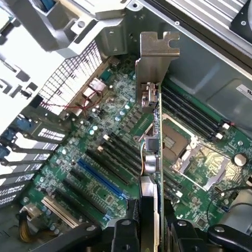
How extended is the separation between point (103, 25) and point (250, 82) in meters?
0.175

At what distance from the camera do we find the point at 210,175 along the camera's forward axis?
0.336m

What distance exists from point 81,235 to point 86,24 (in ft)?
0.737

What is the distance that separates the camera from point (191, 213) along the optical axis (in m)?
0.330

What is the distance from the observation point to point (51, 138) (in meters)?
0.307

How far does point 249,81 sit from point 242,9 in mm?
272

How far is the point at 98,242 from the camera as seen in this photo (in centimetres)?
9.6

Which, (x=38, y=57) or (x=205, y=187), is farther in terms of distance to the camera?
(x=38, y=57)

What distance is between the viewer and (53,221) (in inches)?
13.32

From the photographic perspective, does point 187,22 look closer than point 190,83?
Yes

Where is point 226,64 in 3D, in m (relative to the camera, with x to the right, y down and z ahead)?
(0.107, -0.065, 0.215)

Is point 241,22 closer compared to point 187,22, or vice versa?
point 187,22

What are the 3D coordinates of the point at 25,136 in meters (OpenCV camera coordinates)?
(-0.121, 0.013, 0.250)

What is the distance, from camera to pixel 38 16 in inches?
13.14

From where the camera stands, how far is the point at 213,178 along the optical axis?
0.291m

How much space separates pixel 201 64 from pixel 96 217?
0.279m

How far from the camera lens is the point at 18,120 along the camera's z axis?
0.776 feet
